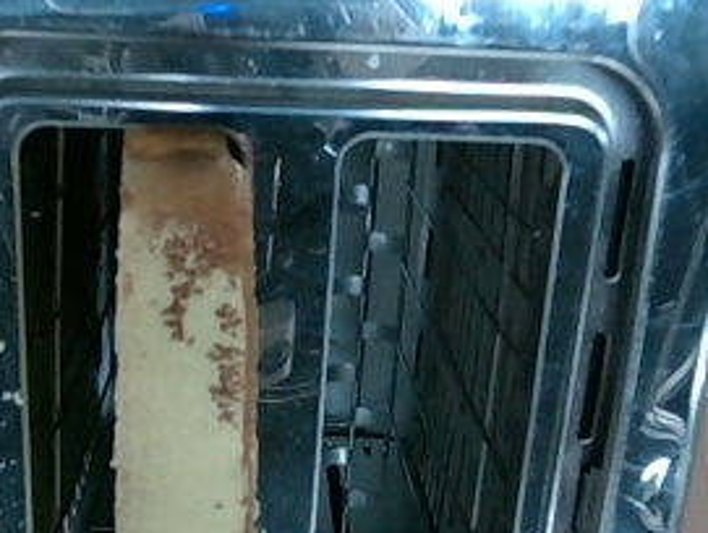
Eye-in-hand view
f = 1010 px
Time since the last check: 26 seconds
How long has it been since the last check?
26 seconds

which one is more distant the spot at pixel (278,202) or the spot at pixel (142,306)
the spot at pixel (278,202)

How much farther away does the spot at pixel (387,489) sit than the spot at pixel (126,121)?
16.7 centimetres

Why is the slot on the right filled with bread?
It isn't; the right slot is empty.

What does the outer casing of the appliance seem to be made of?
Shiny metal

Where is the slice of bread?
In the left slot of the toaster

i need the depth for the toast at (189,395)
13.5 centimetres

